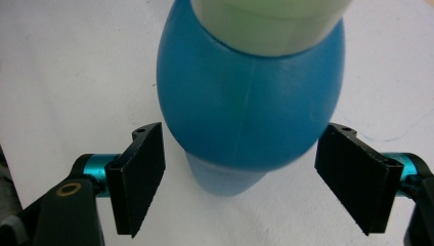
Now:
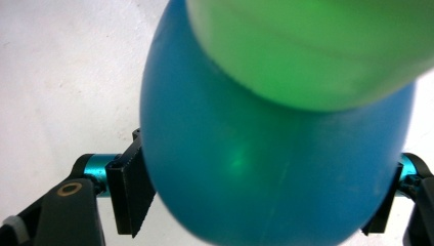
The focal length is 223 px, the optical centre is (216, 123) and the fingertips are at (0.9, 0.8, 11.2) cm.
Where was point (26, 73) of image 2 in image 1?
[45, 63]
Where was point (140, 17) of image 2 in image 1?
[149, 13]
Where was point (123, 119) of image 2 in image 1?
[133, 105]
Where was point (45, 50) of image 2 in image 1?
[63, 42]
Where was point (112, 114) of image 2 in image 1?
[123, 101]
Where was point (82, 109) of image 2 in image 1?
[96, 96]
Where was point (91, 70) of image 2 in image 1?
[105, 60]
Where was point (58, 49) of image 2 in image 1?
[75, 41]
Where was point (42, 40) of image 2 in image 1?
[60, 33]
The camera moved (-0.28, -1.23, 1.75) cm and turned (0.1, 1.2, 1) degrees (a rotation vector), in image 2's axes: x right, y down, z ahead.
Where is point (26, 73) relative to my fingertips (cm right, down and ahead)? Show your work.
In image 1: (45, 63)
Lens distortion: small
With the camera's turn undone = (45, 63) rotated by (-0.1, -1.2, -1) degrees = (37, 66)
Disparity in x = 37 − 26 = 11 px
Pixels from centre = 37 − 216 = -179 px
Depth = (focal length × move right − pixels from centre × move ahead) / disparity = (223 × (-0.28) − (-179) × 1.75) / 11 = (-62.44 − (-313.25)) / 11 = 250.81 / 11 = 22.8 cm
Right of the camera ≈ -19.7 cm
Down from the camera ≈ -5.2 cm
From the fingertips = (right, down, depth) − fingertips = (-19.7, -5.2, 22.8) − (0.9, 0.8, 11.2) = (-20.6, -6.0, 11.6) cm
Would the fingertips close on that exact spot? no
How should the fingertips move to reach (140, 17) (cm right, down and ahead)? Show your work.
In image 1: (149, 13)
Lens distortion: small
With the camera's turn undone = (149, 13) rotated by (-0.1, -1.2, -1) degrees = (142, 14)
Disparity in y = 14 − 17 = -3 px, too small to triangulate
Estimated depth ≈ 25.0 cm
Right of the camera = (x − centre x) × depth / focal length = (140 − 216) × 25.0 / 223 = -8.5 cm
Down from the camera = (y − centre y) × depth / focal length = (17 − 123) × 25.0 / 223 = -11.9 cm
From the fingertips = (right, down, depth) − fingertips = (-8.5, -11.9, 25.0) − (0.9, 0.8, 11.2) = (-9.4, -12.7, 13.8) cm
Would the fingertips close on that exact spot? no
